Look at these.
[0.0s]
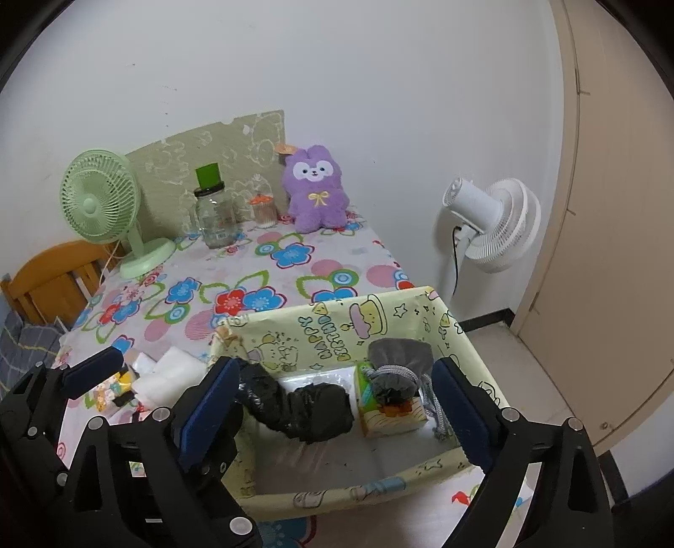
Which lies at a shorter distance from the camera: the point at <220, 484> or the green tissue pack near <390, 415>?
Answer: The point at <220, 484>.
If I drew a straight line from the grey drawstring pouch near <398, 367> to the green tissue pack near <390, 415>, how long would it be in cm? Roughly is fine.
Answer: 4 centimeters.
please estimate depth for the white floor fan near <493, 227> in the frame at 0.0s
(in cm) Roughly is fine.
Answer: 58 centimeters.
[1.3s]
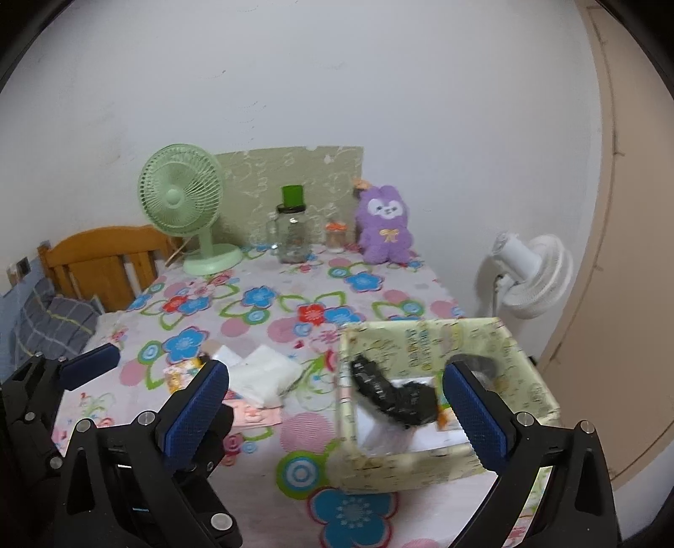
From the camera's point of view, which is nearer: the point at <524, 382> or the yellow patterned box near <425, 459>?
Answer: The yellow patterned box near <425, 459>.
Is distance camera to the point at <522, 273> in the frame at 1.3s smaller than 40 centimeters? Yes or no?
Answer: No.
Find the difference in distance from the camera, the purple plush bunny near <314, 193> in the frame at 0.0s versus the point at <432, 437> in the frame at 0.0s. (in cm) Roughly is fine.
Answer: 34 centimeters.
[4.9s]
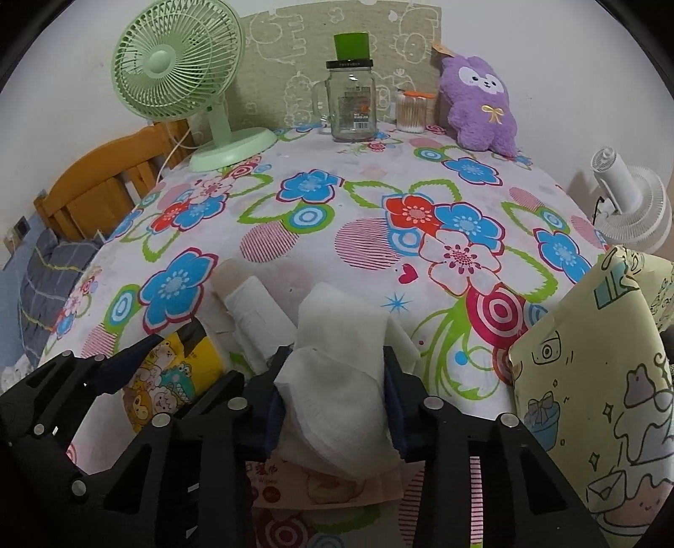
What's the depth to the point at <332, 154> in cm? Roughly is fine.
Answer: 34 centimeters.
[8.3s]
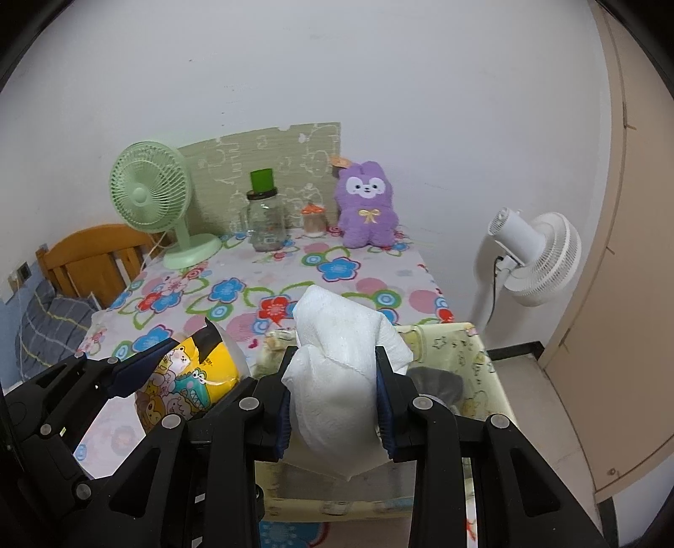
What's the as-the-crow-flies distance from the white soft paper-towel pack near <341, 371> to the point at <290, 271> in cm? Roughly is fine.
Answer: 43 centimeters.
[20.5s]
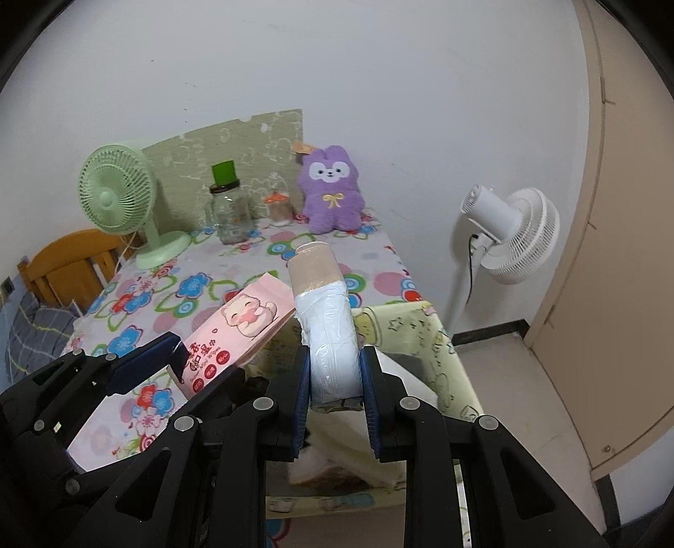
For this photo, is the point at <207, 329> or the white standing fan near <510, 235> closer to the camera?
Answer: The point at <207, 329>.
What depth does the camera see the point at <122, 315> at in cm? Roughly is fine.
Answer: 38 centimeters.
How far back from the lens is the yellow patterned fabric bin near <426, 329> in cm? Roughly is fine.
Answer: 21 centimeters.
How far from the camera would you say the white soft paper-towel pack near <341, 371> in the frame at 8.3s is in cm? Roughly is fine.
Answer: 9 centimeters.
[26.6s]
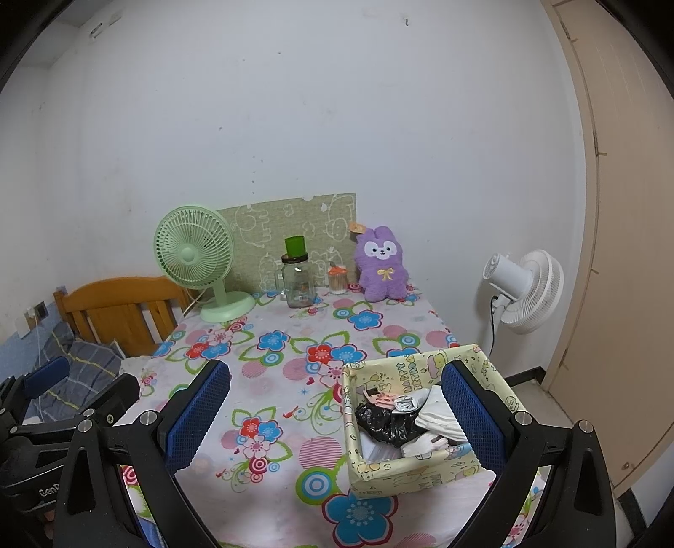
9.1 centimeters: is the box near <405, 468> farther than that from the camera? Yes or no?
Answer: Yes.
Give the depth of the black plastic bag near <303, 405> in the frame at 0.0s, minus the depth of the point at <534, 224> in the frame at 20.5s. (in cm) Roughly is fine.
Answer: -29 centimeters.
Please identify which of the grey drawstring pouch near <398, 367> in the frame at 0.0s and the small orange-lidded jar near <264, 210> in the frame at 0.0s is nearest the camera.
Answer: The grey drawstring pouch.
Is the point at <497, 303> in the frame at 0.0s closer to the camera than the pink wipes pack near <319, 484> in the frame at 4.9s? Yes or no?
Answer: No.
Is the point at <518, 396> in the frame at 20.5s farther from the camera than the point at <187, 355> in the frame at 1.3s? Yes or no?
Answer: Yes.
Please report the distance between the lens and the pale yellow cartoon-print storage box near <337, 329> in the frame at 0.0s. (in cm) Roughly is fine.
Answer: 23 centimeters.
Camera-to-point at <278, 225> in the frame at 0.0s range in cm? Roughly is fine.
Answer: 61 centimeters.
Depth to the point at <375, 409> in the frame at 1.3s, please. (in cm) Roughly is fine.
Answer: 27 centimeters.
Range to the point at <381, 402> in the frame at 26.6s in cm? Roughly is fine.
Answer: 29 centimeters.
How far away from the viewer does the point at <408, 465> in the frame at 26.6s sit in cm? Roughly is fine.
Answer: 18 centimeters.
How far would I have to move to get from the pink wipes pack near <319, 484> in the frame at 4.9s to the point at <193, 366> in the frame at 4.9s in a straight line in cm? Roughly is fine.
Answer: 9 centimeters.
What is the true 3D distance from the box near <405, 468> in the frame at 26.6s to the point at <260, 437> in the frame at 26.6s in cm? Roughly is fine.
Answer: 23 centimeters.
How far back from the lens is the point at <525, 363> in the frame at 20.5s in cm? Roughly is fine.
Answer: 101 centimeters.
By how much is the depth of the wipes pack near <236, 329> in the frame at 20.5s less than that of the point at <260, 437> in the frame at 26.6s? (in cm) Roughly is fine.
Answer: 19 centimeters.
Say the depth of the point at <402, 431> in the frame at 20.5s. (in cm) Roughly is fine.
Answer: 7 centimeters.
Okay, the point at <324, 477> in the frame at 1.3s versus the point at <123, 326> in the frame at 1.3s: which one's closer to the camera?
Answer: The point at <324, 477> in the frame at 1.3s.
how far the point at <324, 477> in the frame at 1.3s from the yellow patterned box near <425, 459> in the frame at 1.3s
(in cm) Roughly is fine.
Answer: 12 centimeters.
